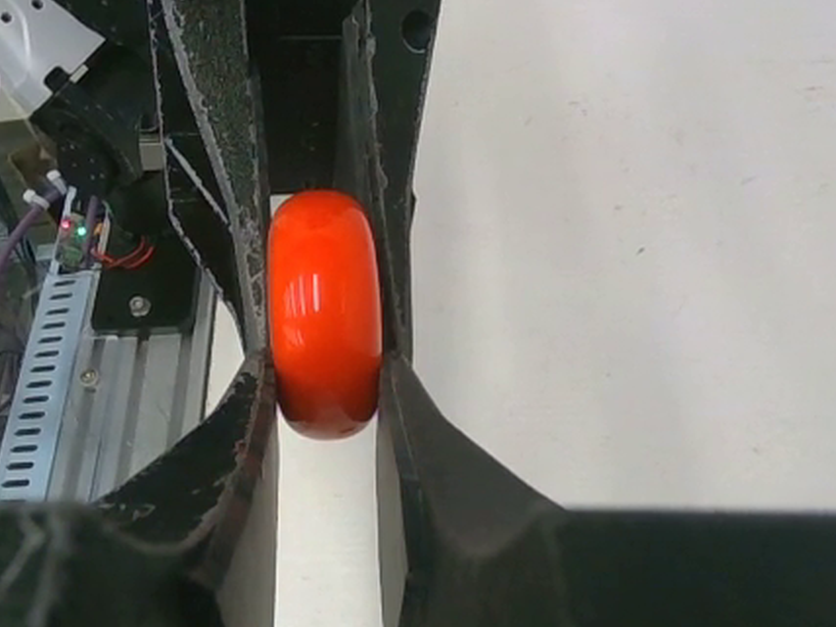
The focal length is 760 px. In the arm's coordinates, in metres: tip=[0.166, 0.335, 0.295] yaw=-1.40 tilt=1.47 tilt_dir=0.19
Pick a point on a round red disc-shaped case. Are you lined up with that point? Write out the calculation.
Round red disc-shaped case: at (322, 249)
Where the gripper would land if it went straight down: (332, 370)
Error right in the image ~ 0.003 m
Error up in the image ~ 0.011 m
Image right, in the arm's axes = (cos(yaw), sin(yaw)) = (cos(-1.40), sin(-1.40)) = (0.170, -0.985)
Image up, in the arm's axes = (-sin(yaw), cos(yaw)) = (0.985, 0.170)
Move = error right * image right + error up * image up = 0.003 * (0.170, -0.985) + 0.011 * (0.985, 0.170) = (0.011, -0.001) m
Target = tip + move = (0.166, 0.335) + (0.011, -0.001) = (0.177, 0.334) m
Distance to move = sqrt(0.011**2 + (-0.001)**2) = 0.011 m
Lined up (within 0.02 m)? 0.011 < 0.02, so yes
